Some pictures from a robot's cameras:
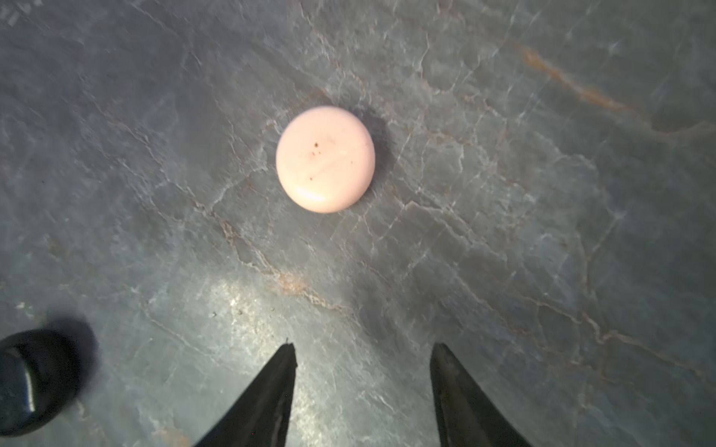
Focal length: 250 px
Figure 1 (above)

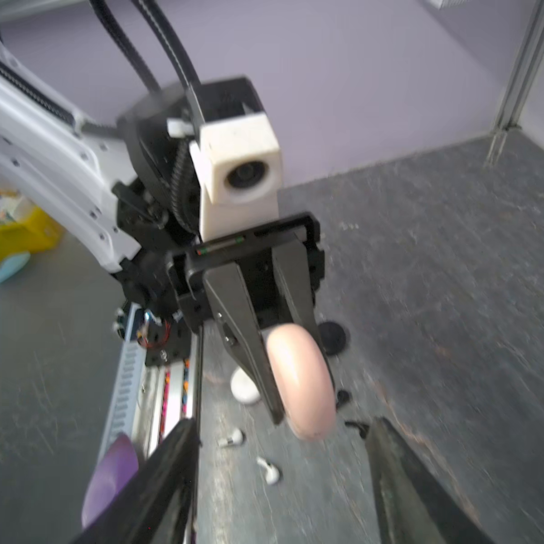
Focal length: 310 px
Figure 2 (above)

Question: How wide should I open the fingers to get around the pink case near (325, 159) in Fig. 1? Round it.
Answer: Approximately 5 centimetres

